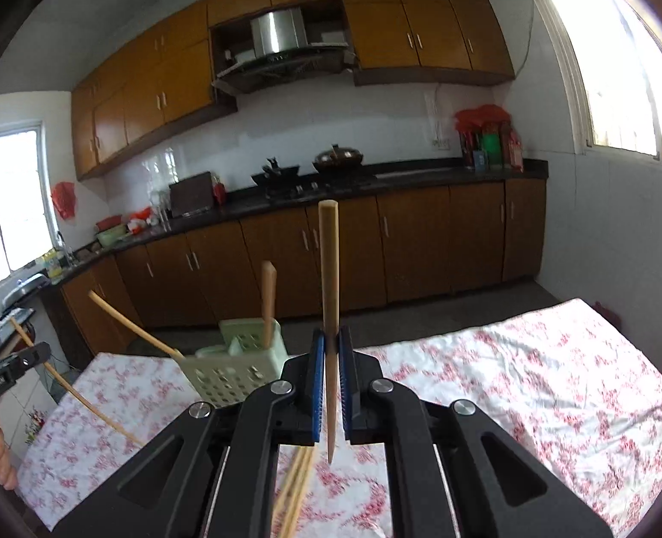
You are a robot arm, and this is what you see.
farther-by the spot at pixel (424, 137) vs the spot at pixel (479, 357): 1.33 meters
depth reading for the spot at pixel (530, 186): 1.22 meters
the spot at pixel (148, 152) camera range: 1.75 meters
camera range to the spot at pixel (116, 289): 1.49 meters
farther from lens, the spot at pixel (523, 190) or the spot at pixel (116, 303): the spot at pixel (116, 303)
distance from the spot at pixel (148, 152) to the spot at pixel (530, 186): 2.93 meters
